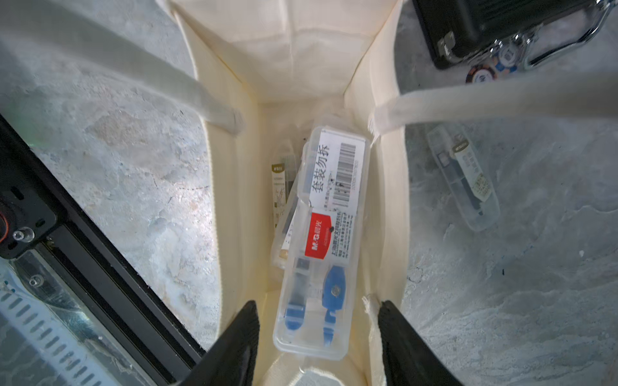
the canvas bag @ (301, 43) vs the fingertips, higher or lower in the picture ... Higher.
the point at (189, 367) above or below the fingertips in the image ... Below.
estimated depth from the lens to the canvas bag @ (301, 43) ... 0.134 m.
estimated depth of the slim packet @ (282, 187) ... 0.228 m.
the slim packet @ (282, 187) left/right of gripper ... Left.
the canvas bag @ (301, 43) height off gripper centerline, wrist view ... Up by 0.104 m.
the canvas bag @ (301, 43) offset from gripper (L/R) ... Left by 0.008 m.
